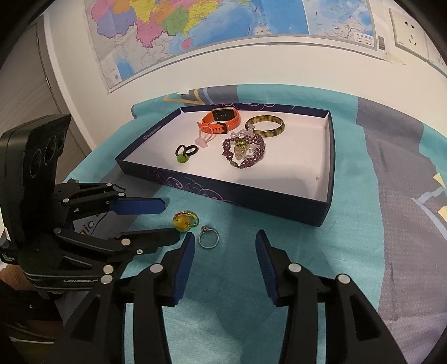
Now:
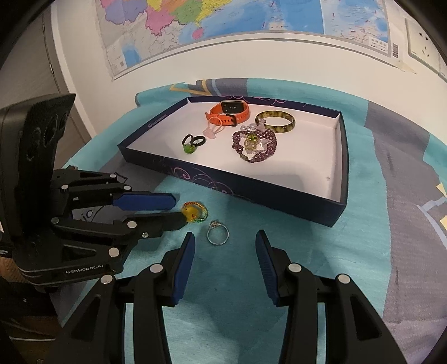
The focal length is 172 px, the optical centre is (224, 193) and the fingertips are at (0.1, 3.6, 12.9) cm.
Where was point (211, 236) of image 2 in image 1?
[202, 240]
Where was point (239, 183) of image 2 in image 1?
[228, 189]
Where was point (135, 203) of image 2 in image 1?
[129, 208]
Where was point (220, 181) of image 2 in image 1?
[210, 188]
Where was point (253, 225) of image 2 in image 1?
[242, 228]
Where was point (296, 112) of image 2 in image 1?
[285, 115]
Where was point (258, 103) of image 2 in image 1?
[248, 109]
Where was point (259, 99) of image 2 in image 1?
[249, 105]
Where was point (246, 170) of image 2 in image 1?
[236, 176]
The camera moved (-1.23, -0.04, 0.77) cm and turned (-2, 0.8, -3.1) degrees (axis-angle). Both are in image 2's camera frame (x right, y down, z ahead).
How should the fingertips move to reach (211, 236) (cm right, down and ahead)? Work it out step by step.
Same point in image 1: (202, 240)
Lens distortion: small
Corrected for the turn = (202, 240) rotated by (2, -0.8, 3.1) degrees = (197, 232)
Shift in x = 197 - 211 = -14 px
Pixels from centre = 197 - 224 = -27 px
Depth = (focal length · move right - pixels from centre · move ahead) / shift = (172 · (-1.23) - (-27) · 0.77) / (-14) = (-211.56 - (-20.79)) / (-14) = -190.77 / (-14) = 13.6 cm
Right of the camera = (x - centre x) · depth / focal length = (211 - 224) · 13.6 / 172 = -1.0 cm
Down from the camera = (y - centre y) · depth / focal length = (236 - 193) · 13.6 / 172 = 3.4 cm
From the fingertips = (right, down, depth) - fingertips = (-1.0, 3.4, 13.6) - (0.1, 3.6, 12.9) = (-1.1, -0.2, 0.7) cm
Between the fingers? maybe
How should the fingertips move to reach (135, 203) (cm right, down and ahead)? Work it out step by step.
Same point in image 1: (129, 208)
Lens distortion: too large to triangulate
Estimated depth ≈ 14.1 cm
Right of the camera ≈ -8.1 cm
Down from the camera ≈ 0.9 cm
From the fingertips = (right, down, depth) - fingertips = (-8.1, 0.9, 14.1) - (0.1, 3.6, 12.9) = (-8.2, -2.7, 1.2) cm
Between the fingers? no
